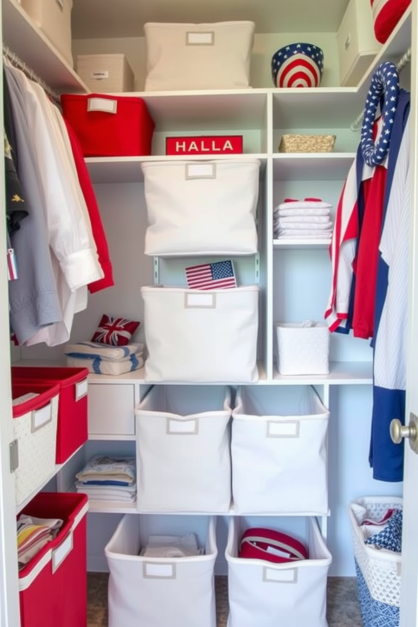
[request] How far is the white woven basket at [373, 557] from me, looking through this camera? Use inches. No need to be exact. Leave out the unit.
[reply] 64
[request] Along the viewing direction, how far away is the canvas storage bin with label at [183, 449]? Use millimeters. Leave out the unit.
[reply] 1823
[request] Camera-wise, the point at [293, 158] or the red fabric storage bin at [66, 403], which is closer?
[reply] red fabric storage bin at [66, 403]
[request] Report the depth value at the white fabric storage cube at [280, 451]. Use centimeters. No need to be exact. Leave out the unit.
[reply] 180
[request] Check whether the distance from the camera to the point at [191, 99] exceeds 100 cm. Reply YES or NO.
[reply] YES
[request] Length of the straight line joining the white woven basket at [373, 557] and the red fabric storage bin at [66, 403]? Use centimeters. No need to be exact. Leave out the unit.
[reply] 91
